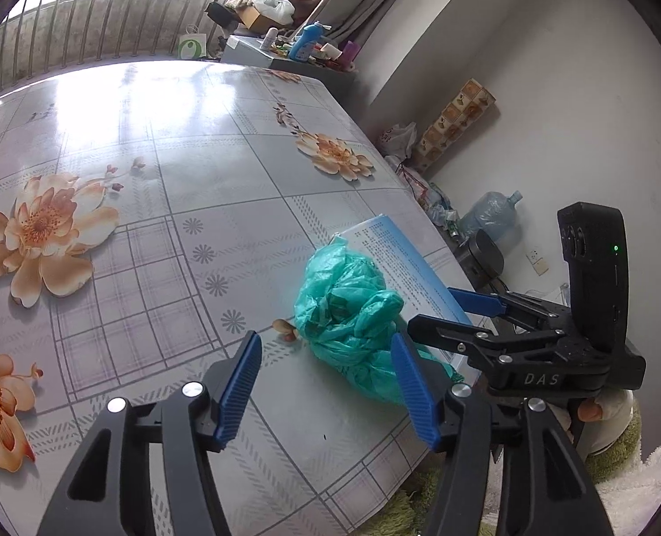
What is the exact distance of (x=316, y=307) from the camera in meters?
0.143

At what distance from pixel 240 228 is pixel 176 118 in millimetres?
164

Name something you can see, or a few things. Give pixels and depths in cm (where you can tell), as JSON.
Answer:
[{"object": "blue-and-white carton box", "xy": [407, 262], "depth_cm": 21.5}, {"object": "water jug", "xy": [487, 218]}, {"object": "crumpled green plastic bag", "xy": [345, 315], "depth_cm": 14.6}, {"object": "small brown scrap", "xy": [286, 328], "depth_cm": 16.3}, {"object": "flowered table", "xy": [155, 187], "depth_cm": 16.8}]

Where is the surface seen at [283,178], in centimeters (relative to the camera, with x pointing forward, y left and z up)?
(24.4, 4.3, 8.4)

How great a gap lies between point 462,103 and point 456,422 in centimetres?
164.7

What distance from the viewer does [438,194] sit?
1.480 metres

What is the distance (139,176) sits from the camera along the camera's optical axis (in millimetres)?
165

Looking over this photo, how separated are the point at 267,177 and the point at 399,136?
143.2 cm

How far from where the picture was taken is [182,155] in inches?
7.77

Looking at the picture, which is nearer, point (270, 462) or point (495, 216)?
point (270, 462)

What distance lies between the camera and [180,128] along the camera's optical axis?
0.214m

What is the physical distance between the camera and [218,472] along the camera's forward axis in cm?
9.6

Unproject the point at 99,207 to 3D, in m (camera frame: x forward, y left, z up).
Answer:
(0.135, 0.160, 0.043)

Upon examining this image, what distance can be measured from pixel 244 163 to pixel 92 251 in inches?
6.11

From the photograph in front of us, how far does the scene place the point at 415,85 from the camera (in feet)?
3.968

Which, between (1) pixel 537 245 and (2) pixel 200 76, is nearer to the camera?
(2) pixel 200 76

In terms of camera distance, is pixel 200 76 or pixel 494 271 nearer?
pixel 200 76

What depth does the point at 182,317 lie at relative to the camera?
134 millimetres
